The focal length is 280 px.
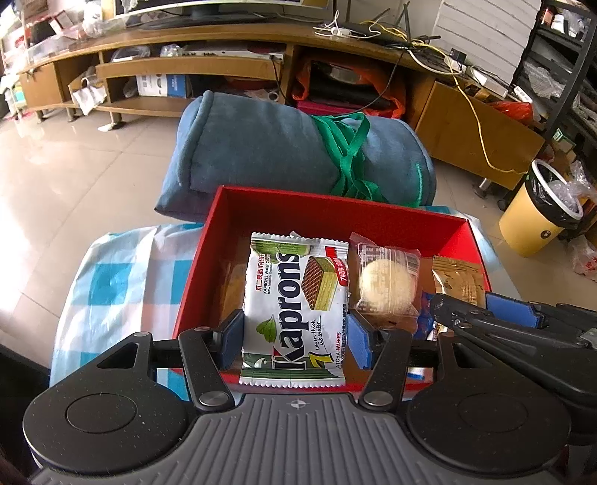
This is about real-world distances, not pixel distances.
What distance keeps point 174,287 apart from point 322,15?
1076 mm

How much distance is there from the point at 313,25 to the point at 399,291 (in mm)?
908

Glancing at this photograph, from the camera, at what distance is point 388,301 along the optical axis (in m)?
0.25

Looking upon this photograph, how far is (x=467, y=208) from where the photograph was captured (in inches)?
33.58

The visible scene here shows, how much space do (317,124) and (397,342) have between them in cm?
36.6

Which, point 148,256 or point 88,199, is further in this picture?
point 88,199

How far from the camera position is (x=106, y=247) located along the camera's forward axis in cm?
29.1

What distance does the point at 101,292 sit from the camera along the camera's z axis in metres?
0.26

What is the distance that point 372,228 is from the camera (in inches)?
11.87

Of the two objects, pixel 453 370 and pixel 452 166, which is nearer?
pixel 453 370

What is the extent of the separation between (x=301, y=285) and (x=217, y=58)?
0.76m

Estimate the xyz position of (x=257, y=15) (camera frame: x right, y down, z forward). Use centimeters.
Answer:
(-14.2, -81.8, 69.9)

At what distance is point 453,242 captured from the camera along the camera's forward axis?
0.994 feet

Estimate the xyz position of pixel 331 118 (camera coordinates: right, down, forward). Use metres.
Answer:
(0.054, -0.216, 0.412)

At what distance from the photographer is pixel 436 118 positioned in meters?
0.66

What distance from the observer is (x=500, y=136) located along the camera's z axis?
24.32 inches

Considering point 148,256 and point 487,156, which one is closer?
point 148,256
